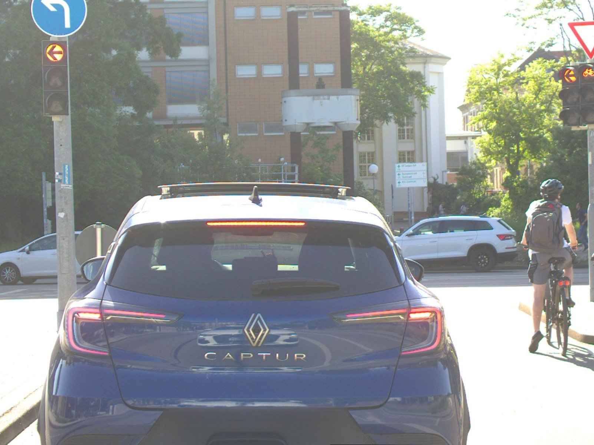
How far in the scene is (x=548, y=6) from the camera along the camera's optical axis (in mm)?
69588

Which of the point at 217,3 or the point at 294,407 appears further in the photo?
the point at 217,3

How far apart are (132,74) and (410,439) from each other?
50.9 m

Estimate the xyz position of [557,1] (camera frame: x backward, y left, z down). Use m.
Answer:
(-69.40, -14.25, -12.00)

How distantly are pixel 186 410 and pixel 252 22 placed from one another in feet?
249

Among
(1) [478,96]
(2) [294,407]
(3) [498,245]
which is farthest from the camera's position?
(1) [478,96]

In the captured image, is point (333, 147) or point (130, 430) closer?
point (130, 430)

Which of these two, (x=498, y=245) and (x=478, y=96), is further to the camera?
(x=478, y=96)

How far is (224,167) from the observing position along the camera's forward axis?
40963 mm

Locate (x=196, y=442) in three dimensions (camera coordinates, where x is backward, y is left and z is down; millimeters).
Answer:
(-4874, 383, 836)

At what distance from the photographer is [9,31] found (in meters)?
49.8

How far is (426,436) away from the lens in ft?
16.1

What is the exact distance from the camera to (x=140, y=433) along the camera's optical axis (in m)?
4.84

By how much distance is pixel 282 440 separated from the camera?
193 inches

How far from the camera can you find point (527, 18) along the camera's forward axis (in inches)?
2677

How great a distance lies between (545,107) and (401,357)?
72.6 m

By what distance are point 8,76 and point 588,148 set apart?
24.0 meters

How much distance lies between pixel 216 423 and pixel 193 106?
75.5 m

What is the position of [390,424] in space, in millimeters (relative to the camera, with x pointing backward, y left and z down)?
(-4882, -359, 770)

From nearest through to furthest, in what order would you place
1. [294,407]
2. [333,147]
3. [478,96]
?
[294,407]
[333,147]
[478,96]

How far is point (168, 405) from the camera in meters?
4.84

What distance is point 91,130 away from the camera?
52.3 m

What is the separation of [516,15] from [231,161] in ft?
104
